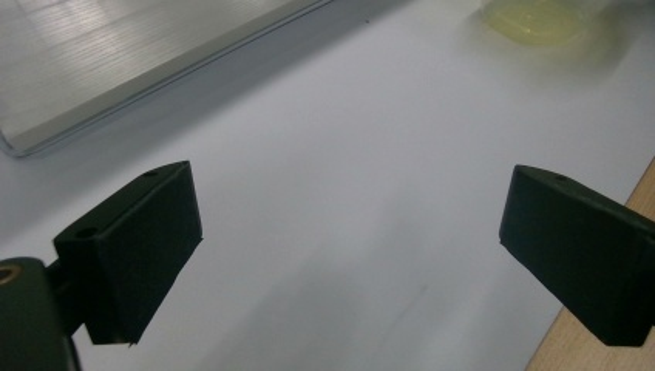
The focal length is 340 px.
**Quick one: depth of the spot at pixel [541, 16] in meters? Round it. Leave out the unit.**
0.27

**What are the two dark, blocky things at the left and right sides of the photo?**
They are the fingers of the gripper.

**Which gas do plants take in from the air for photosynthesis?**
Carbon dioxide

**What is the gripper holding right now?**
The gripper isn't holding anything.

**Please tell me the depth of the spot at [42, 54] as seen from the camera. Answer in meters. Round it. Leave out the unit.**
0.21

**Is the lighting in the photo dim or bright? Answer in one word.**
Dim

